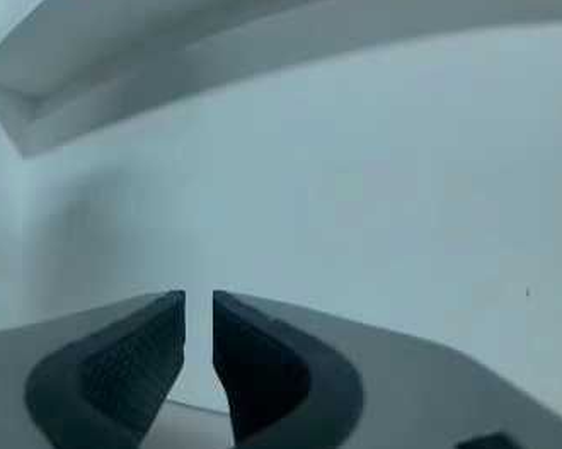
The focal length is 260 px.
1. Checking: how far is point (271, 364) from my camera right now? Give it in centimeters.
roughly 8.1 centimeters
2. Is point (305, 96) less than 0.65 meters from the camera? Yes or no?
yes
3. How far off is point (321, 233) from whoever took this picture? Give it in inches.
roughly 10.4 inches
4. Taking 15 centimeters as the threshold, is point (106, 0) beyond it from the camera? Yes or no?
yes
